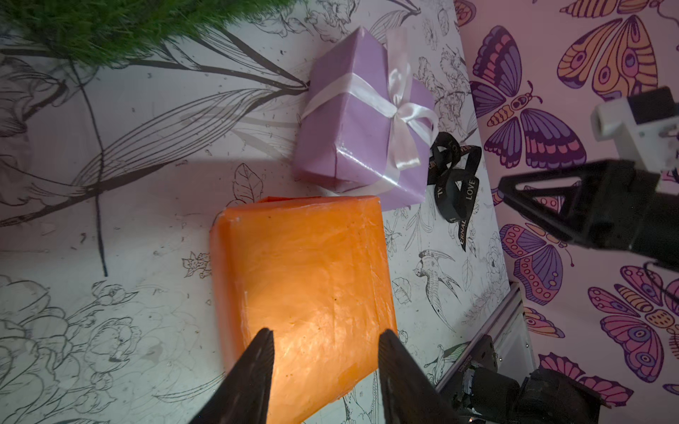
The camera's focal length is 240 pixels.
Distance from the end of the fingers to the tied pale bow at <404, 117>, please. In cm, please. 20.8
